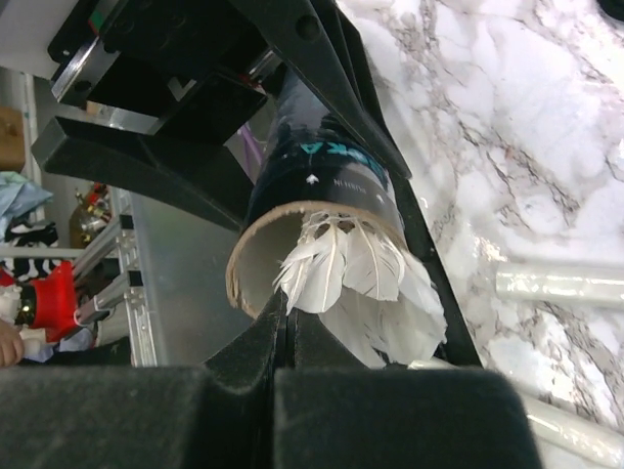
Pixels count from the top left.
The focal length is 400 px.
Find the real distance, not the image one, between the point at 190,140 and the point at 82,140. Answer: 6.3 centimetres
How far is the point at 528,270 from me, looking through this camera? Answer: 30.8 centimetres
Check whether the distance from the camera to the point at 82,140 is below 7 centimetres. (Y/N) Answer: N
